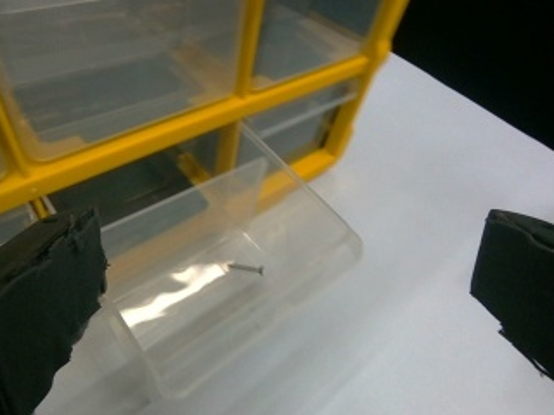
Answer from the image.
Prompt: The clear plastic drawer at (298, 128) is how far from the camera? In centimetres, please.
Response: 29.1 centimeters

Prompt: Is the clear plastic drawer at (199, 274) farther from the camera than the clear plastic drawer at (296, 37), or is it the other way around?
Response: the clear plastic drawer at (199, 274)

